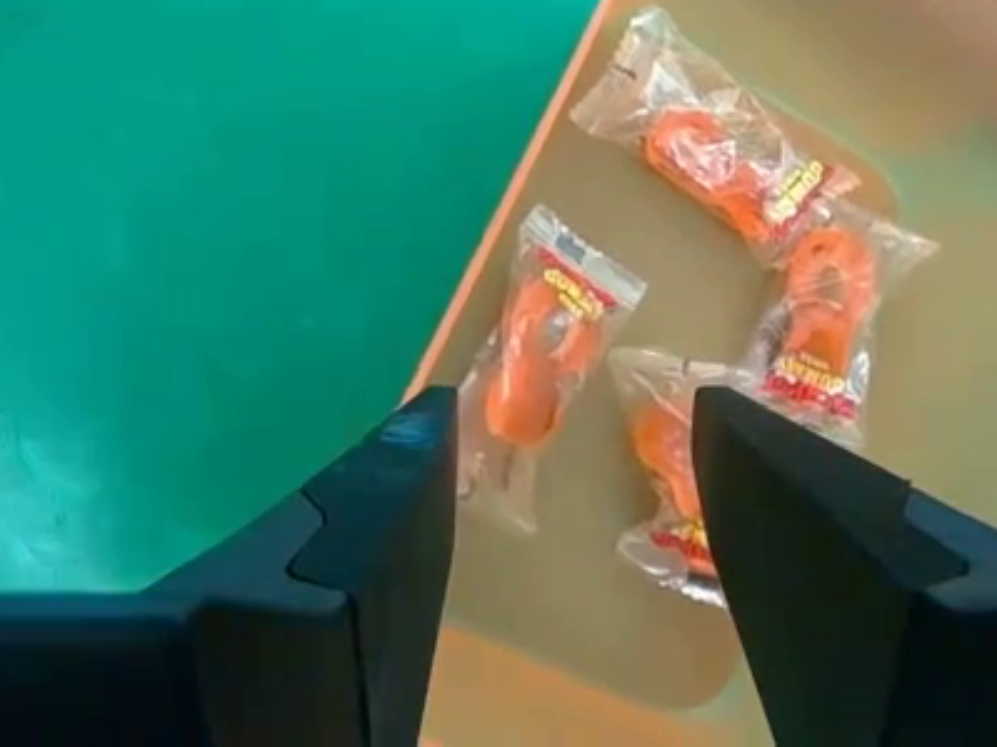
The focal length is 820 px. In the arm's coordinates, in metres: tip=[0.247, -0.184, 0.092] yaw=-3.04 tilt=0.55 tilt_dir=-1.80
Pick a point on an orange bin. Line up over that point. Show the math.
Orange bin: at (948, 148)
Where the gripper would land: (486, 431)
Error right in the picture ≈ 0.127 m
Error up in the picture ≈ 0.078 m
Picture right, in the arm's axes = (cos(yaw), sin(yaw)) = (cos(-3.04), sin(-3.04)) = (-0.995, -0.101)
Picture up, in the arm's axes = (-sin(yaw), cos(yaw)) = (0.101, -0.995)
Move = error right × picture right + error up × picture up = 0.127 × (-0.995, -0.101) + 0.078 × (0.101, -0.995) = (-0.118, -0.090) m
Target = tip + move = (0.247, -0.184) + (-0.118, -0.090) = (0.129, -0.274) m
Length of the move = √((-0.118)² + (-0.090)²) = 0.148 m
Lined up before the move (within 0.02 m)? 0.148 ≥ 0.02, so no
